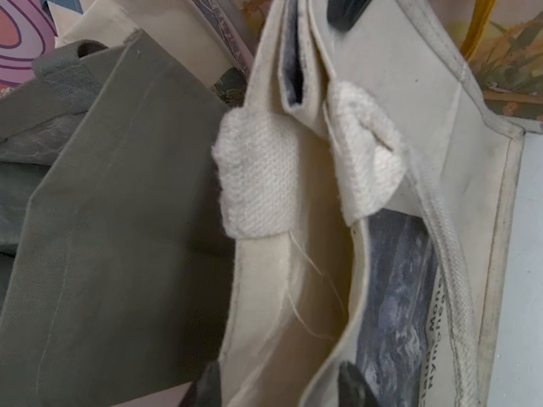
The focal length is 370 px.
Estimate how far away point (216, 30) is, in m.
0.382
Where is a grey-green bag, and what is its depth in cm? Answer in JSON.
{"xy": [65, 293], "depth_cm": 20.4}
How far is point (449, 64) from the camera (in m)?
0.216
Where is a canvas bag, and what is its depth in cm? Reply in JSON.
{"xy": [363, 148], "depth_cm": 9.8}
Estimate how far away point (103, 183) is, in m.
0.221
